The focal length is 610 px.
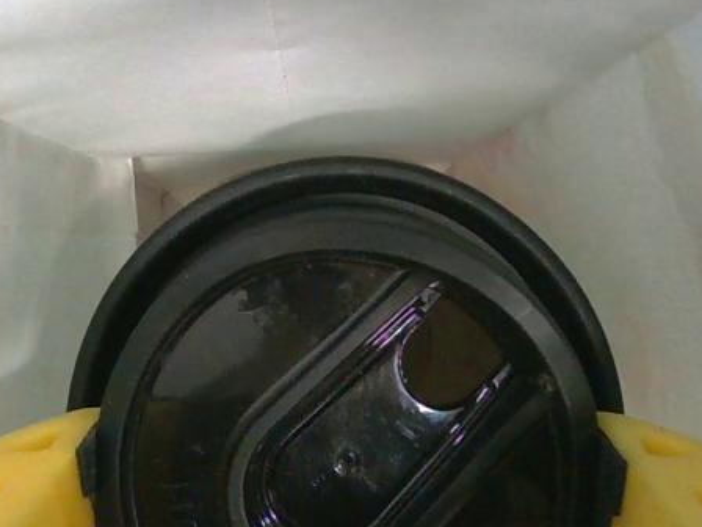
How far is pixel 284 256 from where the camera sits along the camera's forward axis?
82 millimetres

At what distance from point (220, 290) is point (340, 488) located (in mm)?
32

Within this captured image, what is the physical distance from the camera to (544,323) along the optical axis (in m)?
0.081

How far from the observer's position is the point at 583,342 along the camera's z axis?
0.307 ft

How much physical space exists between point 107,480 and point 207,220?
0.127ft

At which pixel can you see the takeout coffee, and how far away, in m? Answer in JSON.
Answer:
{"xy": [347, 399], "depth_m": 0.086}

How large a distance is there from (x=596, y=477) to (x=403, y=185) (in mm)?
49

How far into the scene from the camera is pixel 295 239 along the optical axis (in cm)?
8.2

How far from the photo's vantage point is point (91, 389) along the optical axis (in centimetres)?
9.3

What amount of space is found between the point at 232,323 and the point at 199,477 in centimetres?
2.1

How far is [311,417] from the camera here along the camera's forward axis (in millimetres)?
86

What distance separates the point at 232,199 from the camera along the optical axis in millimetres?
90

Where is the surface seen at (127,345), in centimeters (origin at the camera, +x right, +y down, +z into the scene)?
(-3.0, 1.1, 8.2)

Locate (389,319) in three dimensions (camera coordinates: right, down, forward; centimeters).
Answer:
(0.5, 0.8, 8.5)

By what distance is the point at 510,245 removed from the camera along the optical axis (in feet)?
0.307
